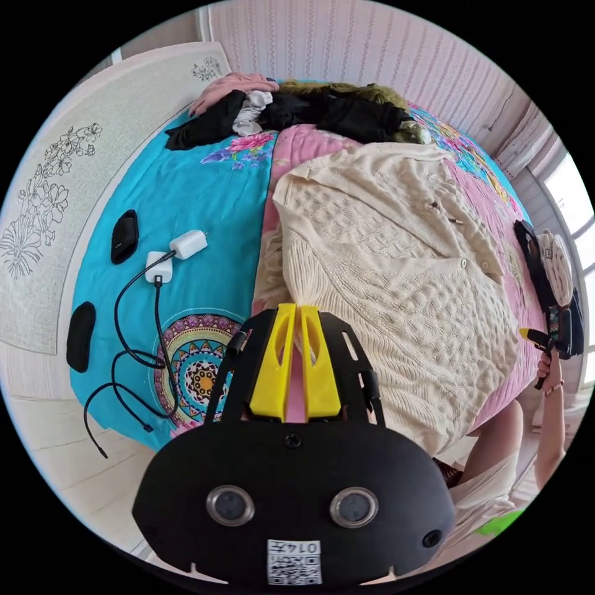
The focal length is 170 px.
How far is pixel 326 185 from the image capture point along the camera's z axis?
0.288 meters

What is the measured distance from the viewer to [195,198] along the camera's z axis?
0.291m

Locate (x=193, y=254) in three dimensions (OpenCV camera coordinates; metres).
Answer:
(-0.182, -0.084, 0.262)

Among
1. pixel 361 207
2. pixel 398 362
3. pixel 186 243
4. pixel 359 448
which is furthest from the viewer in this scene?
pixel 361 207

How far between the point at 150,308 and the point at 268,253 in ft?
0.741

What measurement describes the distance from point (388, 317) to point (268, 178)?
0.344 metres

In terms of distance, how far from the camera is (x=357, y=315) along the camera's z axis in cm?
21.9

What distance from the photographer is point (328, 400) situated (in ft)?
0.210

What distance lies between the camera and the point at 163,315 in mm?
229

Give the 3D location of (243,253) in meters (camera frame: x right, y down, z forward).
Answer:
(-0.089, -0.080, 0.264)

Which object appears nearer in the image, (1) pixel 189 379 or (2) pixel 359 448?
(2) pixel 359 448

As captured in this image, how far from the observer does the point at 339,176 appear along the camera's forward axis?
0.291m

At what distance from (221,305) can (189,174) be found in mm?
364

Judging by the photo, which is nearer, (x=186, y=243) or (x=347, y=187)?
(x=186, y=243)

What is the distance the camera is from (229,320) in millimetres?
231

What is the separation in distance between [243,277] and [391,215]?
288 mm

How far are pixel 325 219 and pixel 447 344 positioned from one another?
0.294 m

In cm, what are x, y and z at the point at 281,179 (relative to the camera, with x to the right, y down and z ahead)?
(-3.3, -23.7, 28.3)

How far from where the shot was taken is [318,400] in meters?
0.064

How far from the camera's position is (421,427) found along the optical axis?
18.7 centimetres

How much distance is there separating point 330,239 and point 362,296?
0.105m

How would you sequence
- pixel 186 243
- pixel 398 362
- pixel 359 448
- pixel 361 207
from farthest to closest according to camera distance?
pixel 361 207 > pixel 186 243 > pixel 398 362 > pixel 359 448

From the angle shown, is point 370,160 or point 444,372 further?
point 370,160
